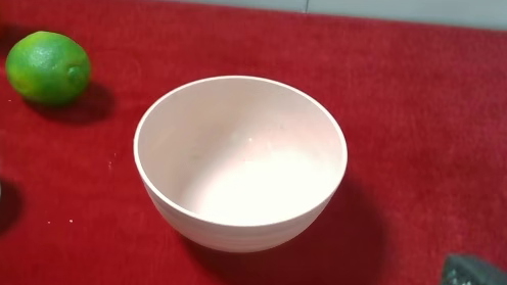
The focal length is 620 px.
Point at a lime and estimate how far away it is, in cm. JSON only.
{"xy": [49, 67], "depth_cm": 52.7}
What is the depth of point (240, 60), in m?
0.619
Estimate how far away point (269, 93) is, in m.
0.484
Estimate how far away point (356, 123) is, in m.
0.552
